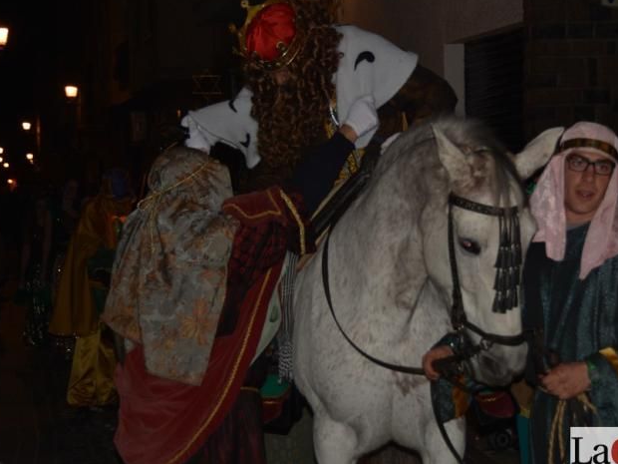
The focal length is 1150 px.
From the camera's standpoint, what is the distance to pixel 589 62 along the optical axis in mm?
9561

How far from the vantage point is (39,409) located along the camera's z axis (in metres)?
10.4

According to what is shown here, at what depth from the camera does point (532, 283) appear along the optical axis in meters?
3.99

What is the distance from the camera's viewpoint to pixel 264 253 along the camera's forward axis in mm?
4369

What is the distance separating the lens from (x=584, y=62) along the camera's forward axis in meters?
9.57

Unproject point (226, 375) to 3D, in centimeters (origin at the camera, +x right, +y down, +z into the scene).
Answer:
(-32, 56, 448)

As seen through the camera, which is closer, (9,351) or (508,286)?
(508,286)

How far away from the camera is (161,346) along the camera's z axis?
169 inches

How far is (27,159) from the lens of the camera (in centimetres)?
6195

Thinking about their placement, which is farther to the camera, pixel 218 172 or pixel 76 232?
pixel 76 232

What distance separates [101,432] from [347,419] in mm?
5142

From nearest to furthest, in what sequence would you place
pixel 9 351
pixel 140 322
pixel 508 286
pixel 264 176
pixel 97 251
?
pixel 508 286 → pixel 140 322 → pixel 264 176 → pixel 97 251 → pixel 9 351

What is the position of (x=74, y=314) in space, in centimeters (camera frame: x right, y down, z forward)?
(-209, 74, 1033)

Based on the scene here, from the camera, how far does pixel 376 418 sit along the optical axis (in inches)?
181

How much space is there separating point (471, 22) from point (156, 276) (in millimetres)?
7438

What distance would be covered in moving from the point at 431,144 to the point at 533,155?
377 mm

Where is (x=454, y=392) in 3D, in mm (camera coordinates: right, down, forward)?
(562, 622, 4418)

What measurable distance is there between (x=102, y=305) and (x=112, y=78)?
27747 millimetres

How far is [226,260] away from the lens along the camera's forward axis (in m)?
4.30

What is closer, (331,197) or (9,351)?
(331,197)

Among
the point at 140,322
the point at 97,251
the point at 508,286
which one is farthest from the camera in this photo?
the point at 97,251

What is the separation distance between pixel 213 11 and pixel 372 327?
16823mm

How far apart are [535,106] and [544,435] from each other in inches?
237
